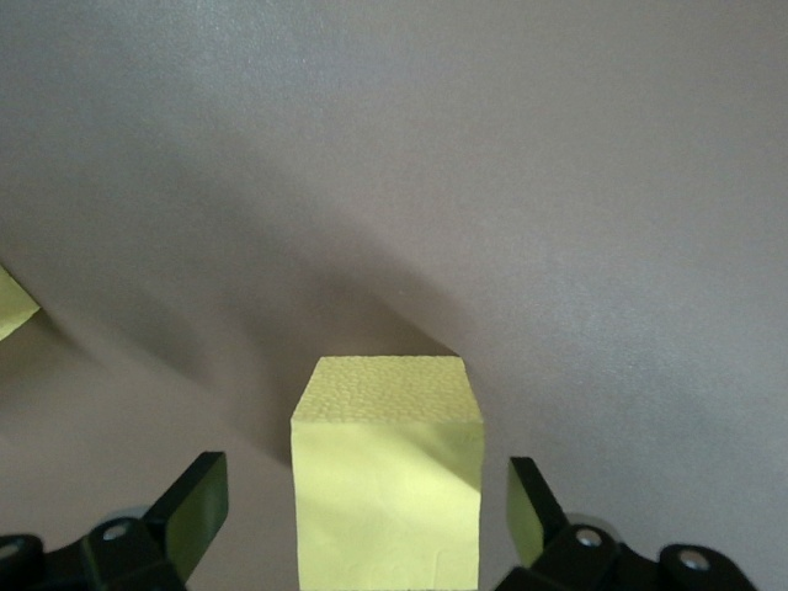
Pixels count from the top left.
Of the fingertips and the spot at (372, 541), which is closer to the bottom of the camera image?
The spot at (372, 541).
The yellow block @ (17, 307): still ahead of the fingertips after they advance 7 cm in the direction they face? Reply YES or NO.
NO.
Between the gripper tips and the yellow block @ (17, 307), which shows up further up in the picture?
The yellow block @ (17, 307).
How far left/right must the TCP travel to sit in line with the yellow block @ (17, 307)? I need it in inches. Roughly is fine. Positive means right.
-6
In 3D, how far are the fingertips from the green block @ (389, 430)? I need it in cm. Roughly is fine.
3
